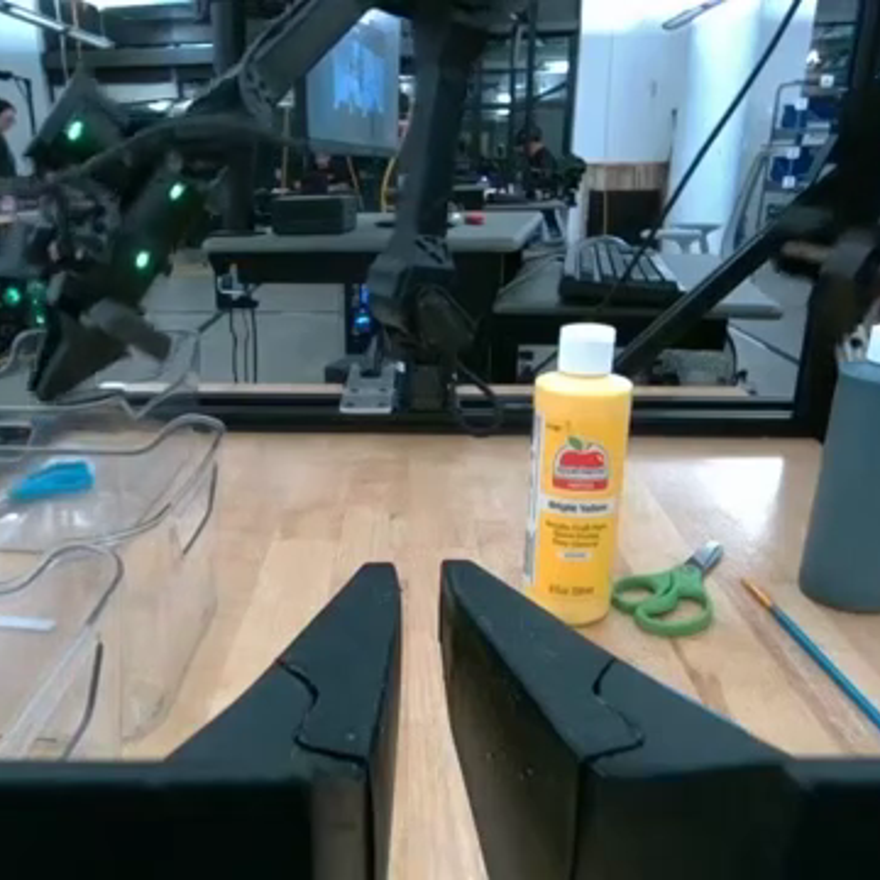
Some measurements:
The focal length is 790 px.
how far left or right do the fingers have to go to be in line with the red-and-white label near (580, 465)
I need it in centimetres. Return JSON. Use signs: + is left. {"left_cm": -11.4}
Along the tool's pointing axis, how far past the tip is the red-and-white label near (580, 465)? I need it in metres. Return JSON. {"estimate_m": 0.283}
